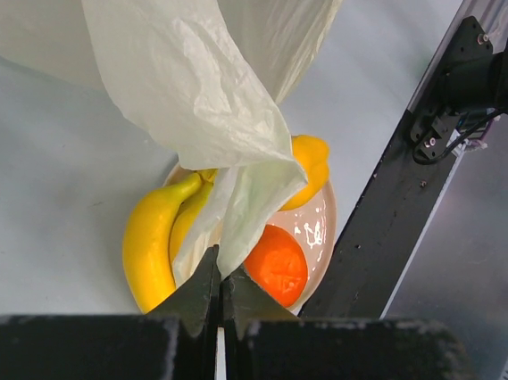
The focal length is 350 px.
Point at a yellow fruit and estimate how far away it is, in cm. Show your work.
Position in the image: (149, 224)
Endpoints: (138, 304), (168, 186)
Span in pixels = √((168 - 138)² + (304 - 186)²) = 122 px
Physical span ≈ 9.7 cm
Distance from the camera = focal length × physical span / span in pixels = 350 × 9.7 / 122 = 27.8 cm
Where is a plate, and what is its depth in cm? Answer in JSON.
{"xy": [310, 222], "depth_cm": 38.8}
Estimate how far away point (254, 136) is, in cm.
12.1
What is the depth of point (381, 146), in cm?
43.0
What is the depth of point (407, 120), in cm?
44.2
